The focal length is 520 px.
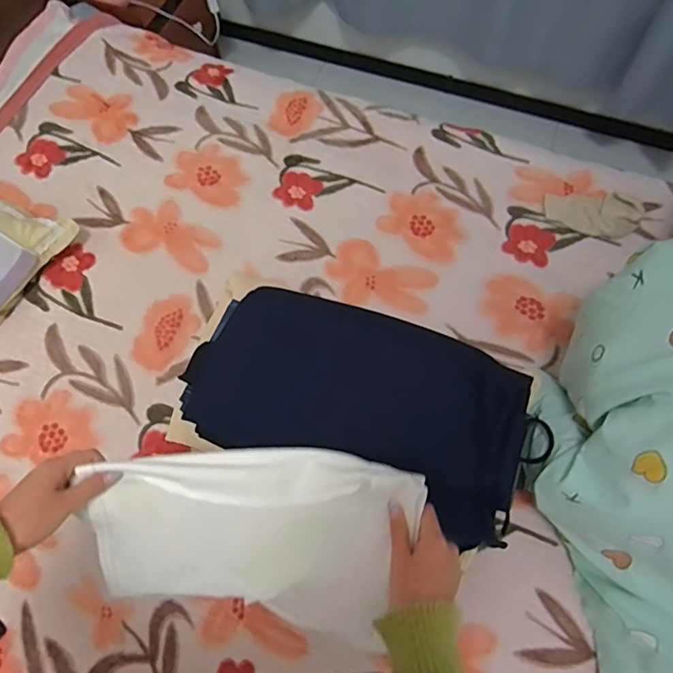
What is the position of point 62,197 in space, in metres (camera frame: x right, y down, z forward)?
(-0.553, -0.281, 1.053)

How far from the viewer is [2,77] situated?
3.833 feet

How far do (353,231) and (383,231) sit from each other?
59 millimetres

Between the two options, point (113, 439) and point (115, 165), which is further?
point (115, 165)

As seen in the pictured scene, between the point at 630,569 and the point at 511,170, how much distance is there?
2.476 feet

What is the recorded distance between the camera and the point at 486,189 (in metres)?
1.054

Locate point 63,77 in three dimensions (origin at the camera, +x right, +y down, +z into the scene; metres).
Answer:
(-0.608, -0.576, 1.163)

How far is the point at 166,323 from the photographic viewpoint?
94.8 cm

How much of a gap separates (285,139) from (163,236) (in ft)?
1.082

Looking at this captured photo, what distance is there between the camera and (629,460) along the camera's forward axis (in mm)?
550

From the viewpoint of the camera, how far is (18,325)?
0.945 m

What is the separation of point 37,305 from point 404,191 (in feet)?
2.397

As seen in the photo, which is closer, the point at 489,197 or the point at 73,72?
the point at 489,197

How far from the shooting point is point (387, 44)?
64.81 inches

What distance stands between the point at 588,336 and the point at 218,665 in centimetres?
66.7

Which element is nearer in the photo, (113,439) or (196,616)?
(196,616)

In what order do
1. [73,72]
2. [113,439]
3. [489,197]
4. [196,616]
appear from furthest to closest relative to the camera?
[73,72] > [489,197] > [113,439] > [196,616]

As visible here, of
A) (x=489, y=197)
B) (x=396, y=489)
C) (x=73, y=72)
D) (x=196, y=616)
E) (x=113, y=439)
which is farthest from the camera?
(x=73, y=72)

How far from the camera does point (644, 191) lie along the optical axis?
3.346 ft

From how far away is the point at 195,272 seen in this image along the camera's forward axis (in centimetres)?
98.9

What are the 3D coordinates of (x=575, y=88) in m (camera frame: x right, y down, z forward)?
(0.647, -0.671, 1.413)

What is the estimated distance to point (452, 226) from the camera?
101.0cm

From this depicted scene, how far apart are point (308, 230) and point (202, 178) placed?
249 millimetres
